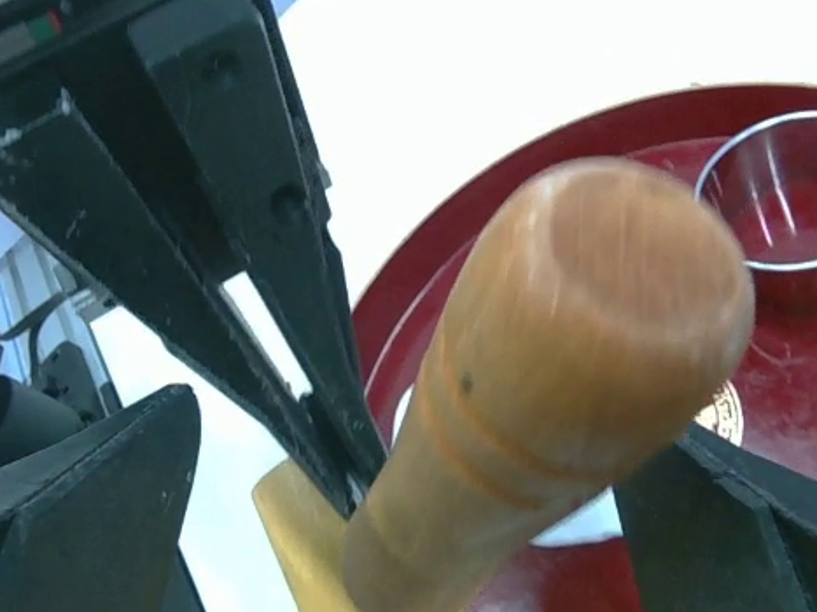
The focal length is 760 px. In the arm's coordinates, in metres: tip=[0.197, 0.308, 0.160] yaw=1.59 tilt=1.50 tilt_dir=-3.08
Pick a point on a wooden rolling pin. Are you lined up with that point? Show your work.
Wooden rolling pin: pixel (595, 324)
Where the gripper would land, going straight down: (645, 595)
Offset right in the picture ≈ 0.055 m (measured in the arm's xy plane; from this camera angle, the point appears left of the landing spot)
Offset up in the picture ≈ -0.034 m (measured in the arm's xy plane; from this camera angle, the point appears above the landing spot)
Picture right, in the arm's axes = (cos(yaw), sin(yaw)) = (cos(1.59), sin(1.59)) = (-0.019, 1.000)
Picture up, in the arm's axes = (-sin(yaw), cos(yaw)) = (-1.000, -0.019)
Move = offset right × picture right + offset up × picture up = 0.055 × (-0.019, 1.000) + (-0.034) × (-1.000, -0.019) = (0.033, 0.056) m
New position = tip + move = (0.197, 0.308) + (0.033, 0.056) = (0.230, 0.364) m
Distance to move = √(0.033² + 0.056²) = 0.065 m
Lined up (within 0.02 m)? 0.065 ≥ 0.02, so no
